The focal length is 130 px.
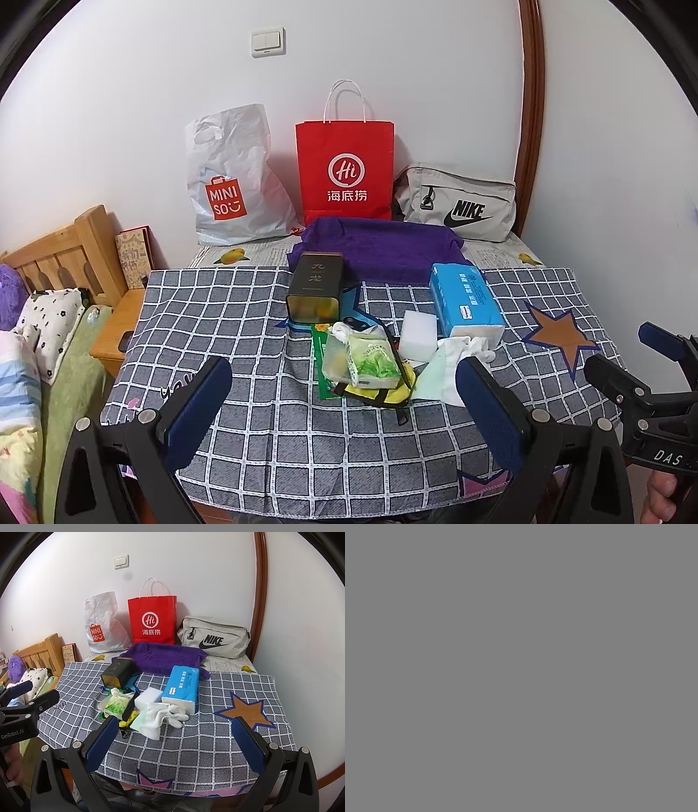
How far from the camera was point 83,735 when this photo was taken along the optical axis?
27.7 centimetres

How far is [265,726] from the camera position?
299 mm

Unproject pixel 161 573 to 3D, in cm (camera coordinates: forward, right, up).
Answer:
(55.5, -7.5, 57.5)

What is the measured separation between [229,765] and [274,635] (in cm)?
64.9

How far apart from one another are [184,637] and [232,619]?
1.097 ft

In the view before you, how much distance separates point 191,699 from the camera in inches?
13.09

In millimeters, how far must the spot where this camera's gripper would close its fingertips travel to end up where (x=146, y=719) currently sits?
191

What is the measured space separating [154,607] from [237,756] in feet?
2.154

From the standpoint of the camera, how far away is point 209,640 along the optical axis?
0.599 meters

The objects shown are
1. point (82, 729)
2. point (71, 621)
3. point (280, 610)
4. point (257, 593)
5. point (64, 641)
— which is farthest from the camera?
point (64, 641)

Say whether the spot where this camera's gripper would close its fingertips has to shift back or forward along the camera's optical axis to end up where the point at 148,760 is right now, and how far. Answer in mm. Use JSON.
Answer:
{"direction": "forward", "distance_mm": 116}

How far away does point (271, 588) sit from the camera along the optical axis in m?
0.451

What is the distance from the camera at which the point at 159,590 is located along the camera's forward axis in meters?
0.614

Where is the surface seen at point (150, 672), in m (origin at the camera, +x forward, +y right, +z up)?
(0.505, -0.093, 0.022)

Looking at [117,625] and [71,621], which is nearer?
[117,625]

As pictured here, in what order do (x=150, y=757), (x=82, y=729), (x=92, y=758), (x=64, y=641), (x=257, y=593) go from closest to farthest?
(x=92, y=758), (x=150, y=757), (x=82, y=729), (x=257, y=593), (x=64, y=641)

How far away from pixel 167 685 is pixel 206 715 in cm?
13.7

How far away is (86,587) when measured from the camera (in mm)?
565

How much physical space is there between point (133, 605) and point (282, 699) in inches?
33.71

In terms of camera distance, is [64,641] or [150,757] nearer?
[150,757]

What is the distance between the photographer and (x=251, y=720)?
323mm

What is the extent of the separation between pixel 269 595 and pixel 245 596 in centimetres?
15.6

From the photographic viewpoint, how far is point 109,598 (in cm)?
48.9

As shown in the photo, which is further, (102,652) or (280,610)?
(102,652)

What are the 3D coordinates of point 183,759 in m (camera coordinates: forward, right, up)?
(0.246, 0.018, -0.172)

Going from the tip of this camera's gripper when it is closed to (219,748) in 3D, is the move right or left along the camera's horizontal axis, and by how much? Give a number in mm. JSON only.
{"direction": "right", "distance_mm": 104}

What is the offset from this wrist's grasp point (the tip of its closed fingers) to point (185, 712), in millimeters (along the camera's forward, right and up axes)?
(215, 26, -54)
